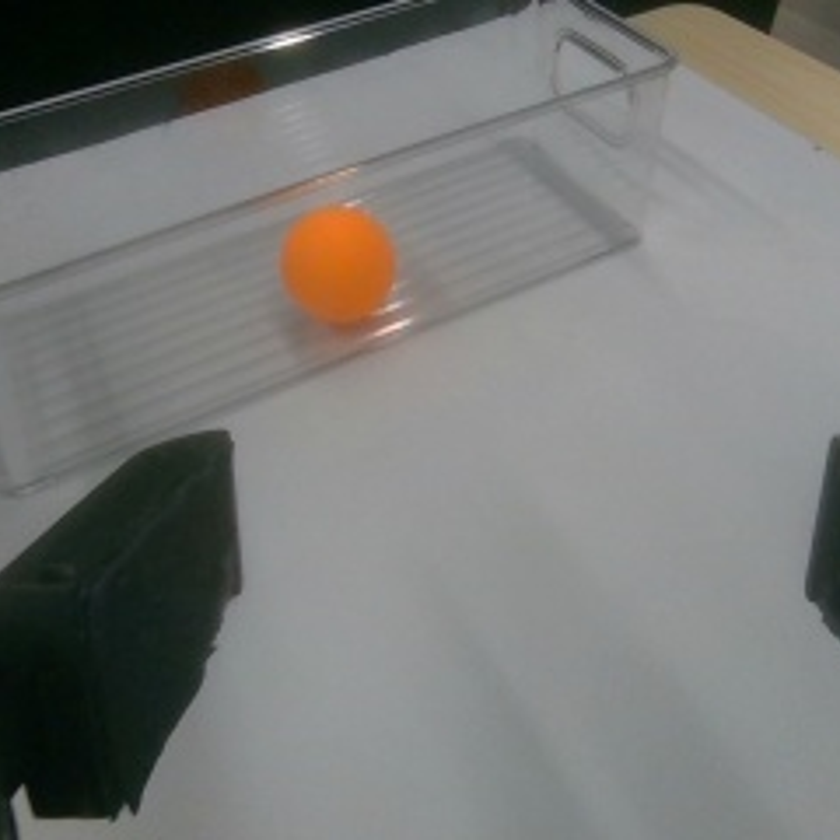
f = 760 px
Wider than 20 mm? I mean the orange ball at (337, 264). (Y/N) Y.
